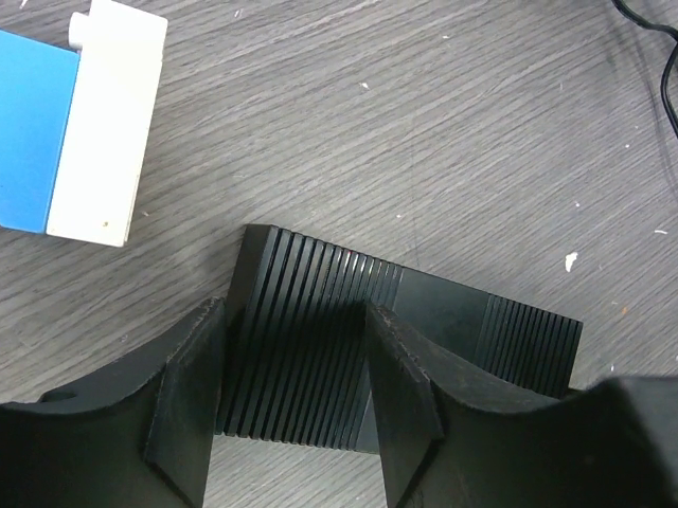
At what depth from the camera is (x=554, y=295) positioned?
0.22 metres

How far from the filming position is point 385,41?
0.18 m

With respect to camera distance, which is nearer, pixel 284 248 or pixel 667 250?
pixel 284 248

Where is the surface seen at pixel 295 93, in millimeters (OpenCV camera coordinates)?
(-16, -59, 168)

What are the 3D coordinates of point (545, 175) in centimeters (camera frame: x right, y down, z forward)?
(9.4, -3.6, 21.8)

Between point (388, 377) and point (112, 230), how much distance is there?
0.262 ft

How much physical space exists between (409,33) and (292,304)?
0.399 ft

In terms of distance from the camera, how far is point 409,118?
18.8cm

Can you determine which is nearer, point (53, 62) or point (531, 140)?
point (53, 62)

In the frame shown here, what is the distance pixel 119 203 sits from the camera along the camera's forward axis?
117mm

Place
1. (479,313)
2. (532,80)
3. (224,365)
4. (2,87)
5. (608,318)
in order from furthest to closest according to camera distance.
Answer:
(608,318) > (532,80) > (479,313) > (224,365) > (2,87)

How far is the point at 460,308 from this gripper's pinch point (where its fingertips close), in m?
0.06

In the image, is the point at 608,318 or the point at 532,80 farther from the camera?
the point at 608,318

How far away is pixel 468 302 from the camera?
0.555ft

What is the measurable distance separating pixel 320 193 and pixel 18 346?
11.3cm

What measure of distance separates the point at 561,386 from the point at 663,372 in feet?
0.36

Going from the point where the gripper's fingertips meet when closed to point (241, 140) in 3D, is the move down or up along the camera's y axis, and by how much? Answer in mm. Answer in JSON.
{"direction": "up", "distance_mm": 59}

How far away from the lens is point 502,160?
0.21 metres

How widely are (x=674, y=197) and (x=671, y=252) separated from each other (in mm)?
29

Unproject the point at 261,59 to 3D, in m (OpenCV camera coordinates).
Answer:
(-0.028, -0.070, 0.162)

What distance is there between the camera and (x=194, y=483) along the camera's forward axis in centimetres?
9.8

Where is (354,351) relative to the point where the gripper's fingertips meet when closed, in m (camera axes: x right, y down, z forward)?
(0.019, 0.013, 0.002)

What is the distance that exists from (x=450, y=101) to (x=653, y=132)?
4.96 inches

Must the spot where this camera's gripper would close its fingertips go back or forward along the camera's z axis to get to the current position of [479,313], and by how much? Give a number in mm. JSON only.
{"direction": "forward", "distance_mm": 23}

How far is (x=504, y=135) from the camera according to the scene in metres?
0.21

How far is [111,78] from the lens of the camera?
4.53 inches

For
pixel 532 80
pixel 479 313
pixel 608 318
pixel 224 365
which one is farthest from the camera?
pixel 608 318
